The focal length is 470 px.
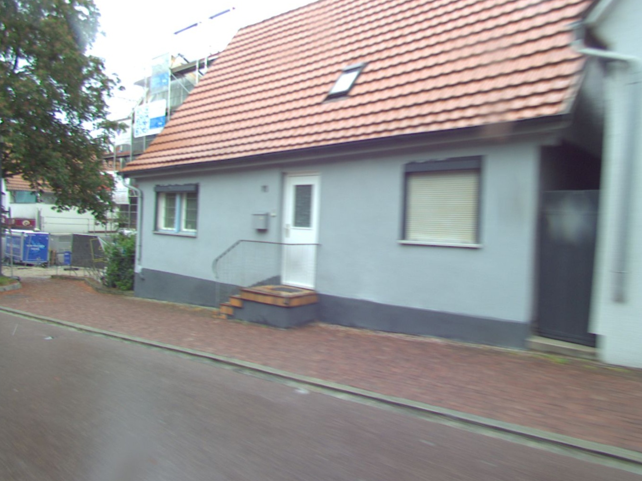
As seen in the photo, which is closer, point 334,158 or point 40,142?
point 334,158

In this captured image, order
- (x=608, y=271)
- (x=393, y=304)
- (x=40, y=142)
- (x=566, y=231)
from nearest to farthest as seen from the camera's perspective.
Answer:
(x=608, y=271) < (x=566, y=231) < (x=393, y=304) < (x=40, y=142)

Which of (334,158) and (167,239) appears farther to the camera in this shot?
(167,239)

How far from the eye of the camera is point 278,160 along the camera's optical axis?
28.3 ft

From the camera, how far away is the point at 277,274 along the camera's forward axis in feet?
29.2

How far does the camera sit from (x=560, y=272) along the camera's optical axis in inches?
222

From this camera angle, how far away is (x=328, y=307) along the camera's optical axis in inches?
312

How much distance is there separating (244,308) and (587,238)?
216 inches

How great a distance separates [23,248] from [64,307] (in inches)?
879

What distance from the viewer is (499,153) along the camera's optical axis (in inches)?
235

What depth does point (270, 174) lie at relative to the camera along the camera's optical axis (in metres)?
9.01

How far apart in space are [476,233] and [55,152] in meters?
16.4

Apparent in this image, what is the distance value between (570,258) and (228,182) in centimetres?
675

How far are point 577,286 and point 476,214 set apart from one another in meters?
1.49

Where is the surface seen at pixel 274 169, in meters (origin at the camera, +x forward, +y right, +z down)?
(8.88, -0.86, -1.28)

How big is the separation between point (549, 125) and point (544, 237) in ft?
4.34

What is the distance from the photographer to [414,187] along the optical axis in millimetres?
6867

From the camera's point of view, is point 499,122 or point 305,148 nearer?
point 499,122

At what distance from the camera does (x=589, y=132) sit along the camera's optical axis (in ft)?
22.0

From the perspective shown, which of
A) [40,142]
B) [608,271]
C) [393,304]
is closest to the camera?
[608,271]

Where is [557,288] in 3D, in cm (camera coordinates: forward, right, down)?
(562, 286, 57)

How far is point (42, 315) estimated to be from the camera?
10473mm

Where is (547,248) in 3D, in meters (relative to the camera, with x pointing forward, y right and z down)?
(5.74, 2.80, 0.09)
